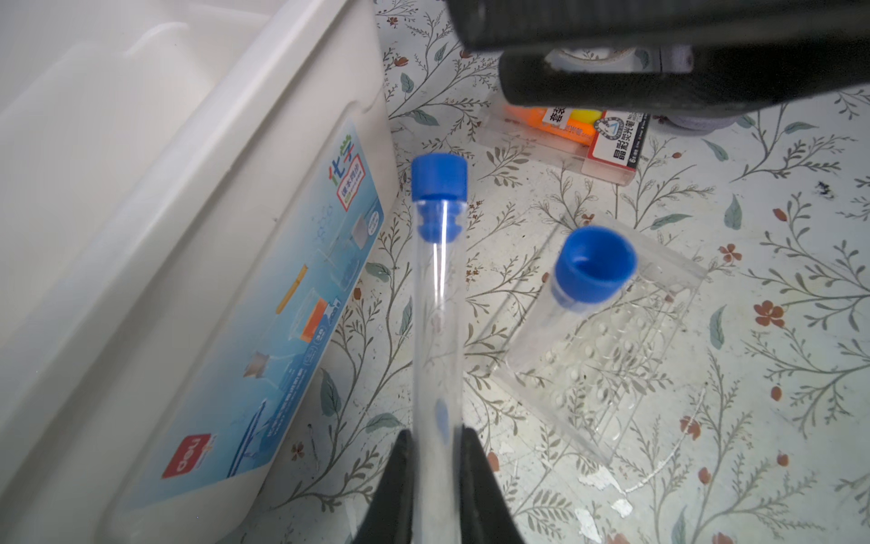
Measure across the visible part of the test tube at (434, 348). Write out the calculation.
Actual size: about 1.3 cm
Opposite edges: (414, 348), (462, 348)
Size in the image = 462 - 414 = 48 px
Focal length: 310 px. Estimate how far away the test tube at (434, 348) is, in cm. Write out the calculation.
Distance from the camera = focal length * actual size / size in the image = 310 * 1.3 / 48 = 8.4 cm
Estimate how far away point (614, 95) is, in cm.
9.8
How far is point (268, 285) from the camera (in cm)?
14.2
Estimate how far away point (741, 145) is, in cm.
26.6
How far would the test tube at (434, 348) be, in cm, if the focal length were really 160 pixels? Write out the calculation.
Distance from the camera = focal length * actual size / size in the image = 160 * 1.3 / 48 = 4.3 cm
